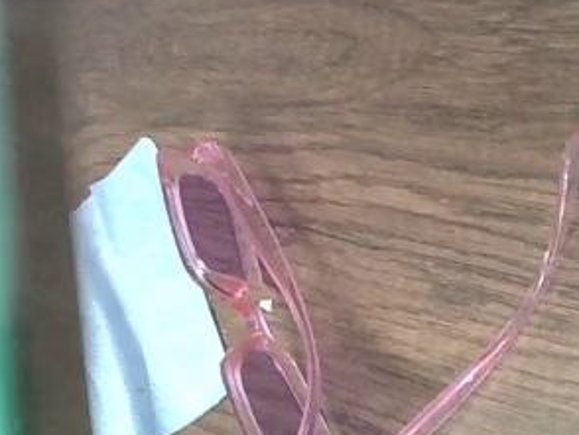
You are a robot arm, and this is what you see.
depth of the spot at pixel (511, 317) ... 236 mm
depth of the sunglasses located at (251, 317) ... 302 mm
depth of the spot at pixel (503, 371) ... 239 mm
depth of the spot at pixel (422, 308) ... 261 mm
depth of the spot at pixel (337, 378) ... 286 mm
